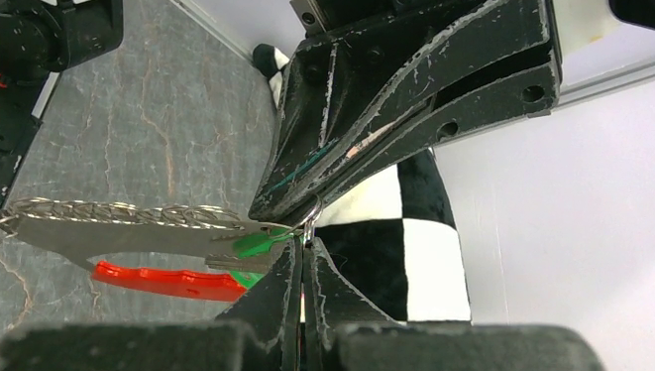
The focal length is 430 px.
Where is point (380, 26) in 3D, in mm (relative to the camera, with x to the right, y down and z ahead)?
(20, -61, 168)

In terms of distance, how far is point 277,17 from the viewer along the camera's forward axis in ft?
2.452

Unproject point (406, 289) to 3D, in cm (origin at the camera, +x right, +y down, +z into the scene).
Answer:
(11.4, 15.0, 62.2)

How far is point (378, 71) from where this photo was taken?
0.178 metres

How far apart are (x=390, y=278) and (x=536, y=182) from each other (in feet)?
1.357

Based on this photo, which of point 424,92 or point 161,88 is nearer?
point 424,92

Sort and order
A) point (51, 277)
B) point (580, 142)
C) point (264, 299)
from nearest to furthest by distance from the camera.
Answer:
1. point (264, 299)
2. point (51, 277)
3. point (580, 142)

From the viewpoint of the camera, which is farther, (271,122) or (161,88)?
(271,122)

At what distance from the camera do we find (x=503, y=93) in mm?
161

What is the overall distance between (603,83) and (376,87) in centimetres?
84.4

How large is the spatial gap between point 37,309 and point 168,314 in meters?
0.146

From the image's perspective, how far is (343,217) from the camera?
647 millimetres

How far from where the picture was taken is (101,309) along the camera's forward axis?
1.448ft

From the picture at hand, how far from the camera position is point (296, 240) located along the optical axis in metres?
0.141

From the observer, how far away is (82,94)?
48.4 centimetres

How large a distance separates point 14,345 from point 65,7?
1.268 feet

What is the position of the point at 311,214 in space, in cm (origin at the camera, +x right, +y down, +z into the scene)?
(-0.6, 1.1, 16.1)

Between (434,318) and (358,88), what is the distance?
0.531m

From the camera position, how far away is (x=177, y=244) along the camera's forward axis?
6.59 inches

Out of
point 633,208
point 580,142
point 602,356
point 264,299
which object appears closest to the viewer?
point 264,299

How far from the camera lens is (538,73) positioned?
15.5cm

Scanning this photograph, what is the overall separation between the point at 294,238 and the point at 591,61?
859mm

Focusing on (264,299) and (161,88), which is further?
(161,88)
